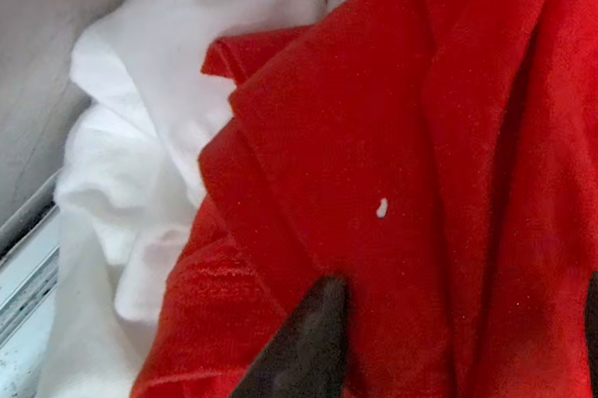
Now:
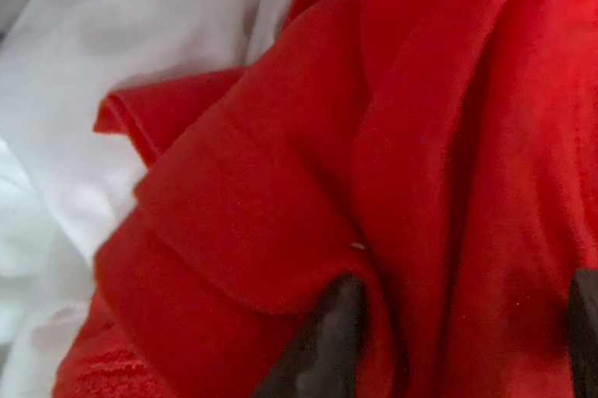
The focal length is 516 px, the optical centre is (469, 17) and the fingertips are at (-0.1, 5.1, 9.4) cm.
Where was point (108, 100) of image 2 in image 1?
[215, 45]
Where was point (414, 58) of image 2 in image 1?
out of view
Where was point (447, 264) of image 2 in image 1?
[500, 186]
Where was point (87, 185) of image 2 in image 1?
[193, 120]
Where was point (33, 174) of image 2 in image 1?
[151, 107]
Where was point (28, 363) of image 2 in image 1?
[140, 276]
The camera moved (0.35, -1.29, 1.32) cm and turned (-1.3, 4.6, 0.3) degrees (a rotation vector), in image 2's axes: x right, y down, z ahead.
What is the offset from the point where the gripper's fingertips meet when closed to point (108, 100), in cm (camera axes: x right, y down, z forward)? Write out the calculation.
Match in image 1: (215, 45)
Lens distortion: small
With the camera's turn undone = (215, 45) rotated by (1.3, -4.6, -0.3) degrees = (162, 36)
Parallax in y = 36 - 100 = -64 px
Pixels from centre = 36 - 17 = 19 px
Depth = (focal length * move down - pixels from centre * move ahead) / parallax = (516 * (-1.29) - 19 * 1.32) / (-64) = (-665.64 - 25.08) / (-64) = -690.72 / (-64) = 10.8 cm
Right of the camera = (x - centre x) * depth / focal length = (108 - 469) * 10.8 / 516 = -7.6 cm
Down from the camera = (y - centre y) * depth / focal length = (100 - 17) * 10.8 / 516 = 1.7 cm
From the fingertips = (right, down, depth) - fingertips = (-7.6, 1.7, 10.8) - (-0.1, 5.1, 9.4) = (-7.5, -3.4, 1.4) cm
Between the fingers? no
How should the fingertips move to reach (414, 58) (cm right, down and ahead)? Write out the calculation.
Match in image 1: out of view, so can't triangulate
Estimated depth ≈ 9.0 cm
Right of the camera = (x - centre x) * depth / focal length = (414 - 469) * 9.0 / 516 = -1.0 cm
Down from the camera = (y - centre y) * depth / focal length = (58 - 17) * 9.0 / 516 = 0.7 cm
From the fingertips = (right, down, depth) - fingertips = (-1.0, 0.7, 9.0) - (-0.1, 5.1, 9.4) = (-0.9, -4.4, -0.4) cm
Between the fingers? no
